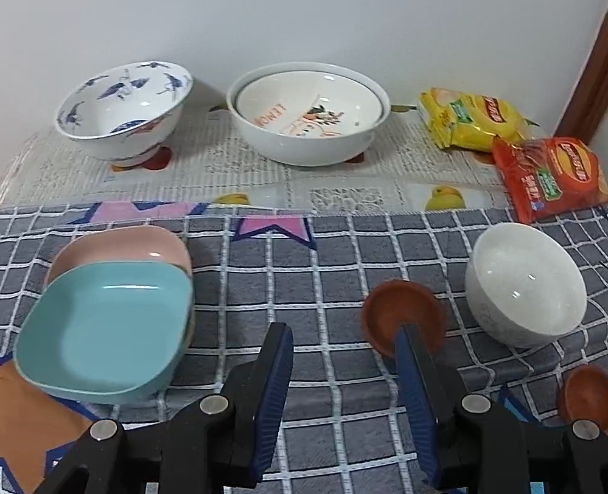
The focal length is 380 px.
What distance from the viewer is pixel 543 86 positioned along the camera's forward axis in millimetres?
539

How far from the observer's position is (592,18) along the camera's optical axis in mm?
419

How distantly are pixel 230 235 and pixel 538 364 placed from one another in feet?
1.030

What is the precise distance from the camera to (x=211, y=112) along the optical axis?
0.510m

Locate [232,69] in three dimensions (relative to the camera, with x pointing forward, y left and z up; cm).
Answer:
(48.9, 10.7, 25.3)

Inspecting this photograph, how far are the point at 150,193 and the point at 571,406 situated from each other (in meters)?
0.480

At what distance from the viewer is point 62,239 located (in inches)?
13.41

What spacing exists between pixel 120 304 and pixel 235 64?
0.365 m

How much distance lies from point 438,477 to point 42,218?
46.0 centimetres

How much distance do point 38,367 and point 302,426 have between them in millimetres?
205

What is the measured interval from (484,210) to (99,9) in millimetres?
575

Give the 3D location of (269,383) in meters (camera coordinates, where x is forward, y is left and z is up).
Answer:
(0.089, 0.009, -0.034)

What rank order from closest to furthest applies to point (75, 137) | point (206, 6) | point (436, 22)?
point (75, 137), point (206, 6), point (436, 22)

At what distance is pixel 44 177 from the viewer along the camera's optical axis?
41.3 cm

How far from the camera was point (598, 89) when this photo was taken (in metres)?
0.494

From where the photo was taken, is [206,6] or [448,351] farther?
[206,6]

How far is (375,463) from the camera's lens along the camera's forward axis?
9.43 inches

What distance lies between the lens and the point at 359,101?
469 millimetres

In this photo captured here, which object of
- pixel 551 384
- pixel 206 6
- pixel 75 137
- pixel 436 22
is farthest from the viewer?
pixel 436 22

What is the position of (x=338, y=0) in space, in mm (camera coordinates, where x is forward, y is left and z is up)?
(427, -39, 332)

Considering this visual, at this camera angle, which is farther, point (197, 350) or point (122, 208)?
point (122, 208)

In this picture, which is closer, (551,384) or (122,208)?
(551,384)

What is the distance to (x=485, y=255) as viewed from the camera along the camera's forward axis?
316 millimetres
